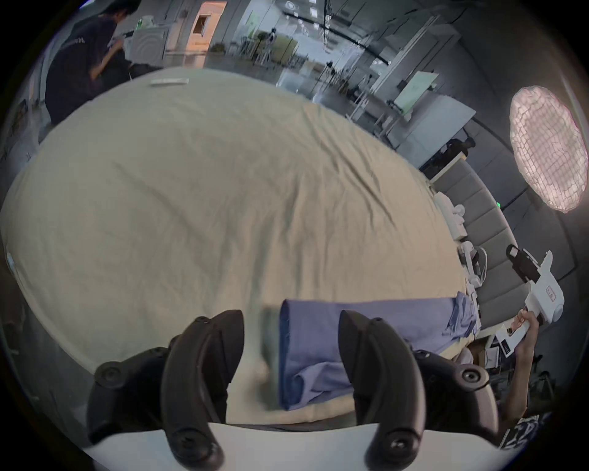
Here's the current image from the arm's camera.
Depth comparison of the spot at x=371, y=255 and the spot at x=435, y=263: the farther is the spot at x=435, y=263.
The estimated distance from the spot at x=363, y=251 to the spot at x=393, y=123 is 157.8 inches.
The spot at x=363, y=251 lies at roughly 11.8 inches from the camera.
